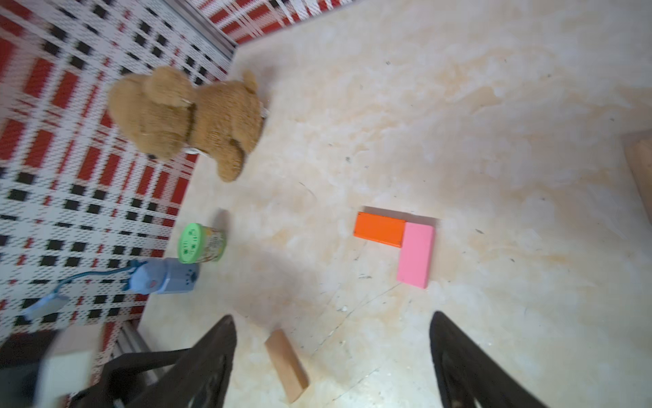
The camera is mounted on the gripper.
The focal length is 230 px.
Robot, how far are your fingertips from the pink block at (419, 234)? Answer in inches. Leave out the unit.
7.0
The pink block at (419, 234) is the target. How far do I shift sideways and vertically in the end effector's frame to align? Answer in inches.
right 3.8, down 2.0
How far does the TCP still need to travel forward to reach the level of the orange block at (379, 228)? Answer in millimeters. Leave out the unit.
164
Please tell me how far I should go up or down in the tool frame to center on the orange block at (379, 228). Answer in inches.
down 2.3
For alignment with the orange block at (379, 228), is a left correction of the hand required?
no
